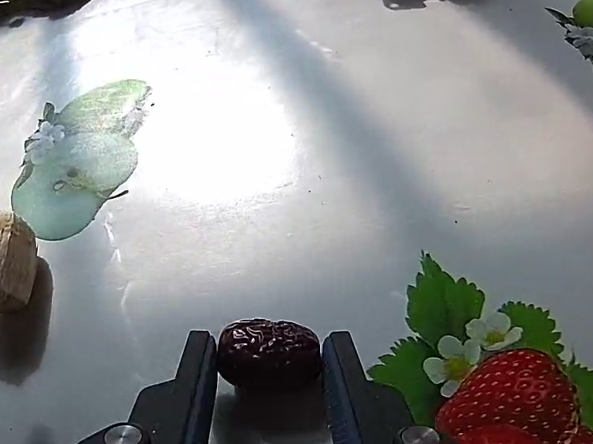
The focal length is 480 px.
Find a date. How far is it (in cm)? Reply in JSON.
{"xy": [270, 354], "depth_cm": 11.5}
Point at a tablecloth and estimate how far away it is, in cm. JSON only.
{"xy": [272, 165], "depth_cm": 17.2}
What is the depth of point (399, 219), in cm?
14.9
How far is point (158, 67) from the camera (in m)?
0.223
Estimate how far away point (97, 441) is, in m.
0.075
